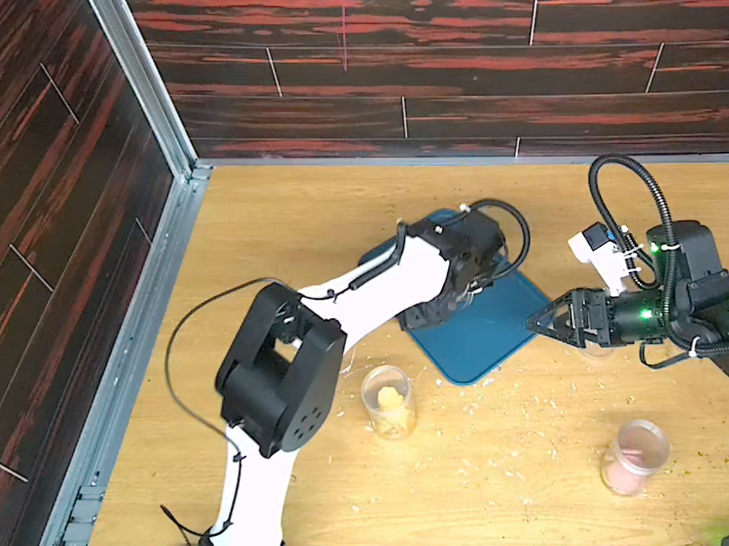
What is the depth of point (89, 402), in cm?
95.1
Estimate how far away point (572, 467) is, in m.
0.85
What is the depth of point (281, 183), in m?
1.21
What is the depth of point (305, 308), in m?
0.54
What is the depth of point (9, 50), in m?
0.77
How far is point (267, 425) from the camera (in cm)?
52.2
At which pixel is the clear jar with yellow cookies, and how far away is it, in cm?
(388, 392), 86.0 cm
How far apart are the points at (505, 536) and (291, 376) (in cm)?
45.4
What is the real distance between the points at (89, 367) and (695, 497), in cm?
91.7
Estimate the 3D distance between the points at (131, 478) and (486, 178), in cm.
76.5
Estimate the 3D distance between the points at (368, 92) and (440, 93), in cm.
13.3
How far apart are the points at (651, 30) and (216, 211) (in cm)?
85.0
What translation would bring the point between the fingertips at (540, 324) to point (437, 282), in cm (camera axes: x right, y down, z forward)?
-12.9, -6.5, -10.8
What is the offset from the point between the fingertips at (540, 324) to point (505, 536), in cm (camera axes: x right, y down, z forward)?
-4.1, 28.6, 3.0
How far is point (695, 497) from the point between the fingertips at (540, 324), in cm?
33.8
